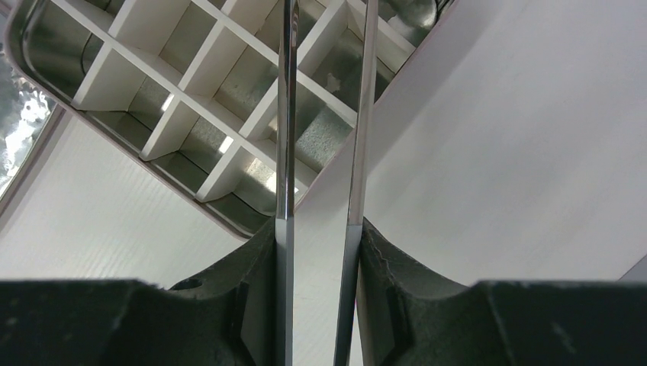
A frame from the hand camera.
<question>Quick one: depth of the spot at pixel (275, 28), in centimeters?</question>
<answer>21.3 cm.</answer>
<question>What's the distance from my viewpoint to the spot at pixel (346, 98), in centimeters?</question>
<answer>21.8 cm.</answer>
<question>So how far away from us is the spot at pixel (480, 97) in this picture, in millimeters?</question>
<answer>214 mm.</answer>
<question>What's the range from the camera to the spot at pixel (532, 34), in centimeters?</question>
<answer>20.5 cm.</answer>
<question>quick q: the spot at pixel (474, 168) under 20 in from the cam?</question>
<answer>Yes.</answer>
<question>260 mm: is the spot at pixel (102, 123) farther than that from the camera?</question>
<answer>No.</answer>
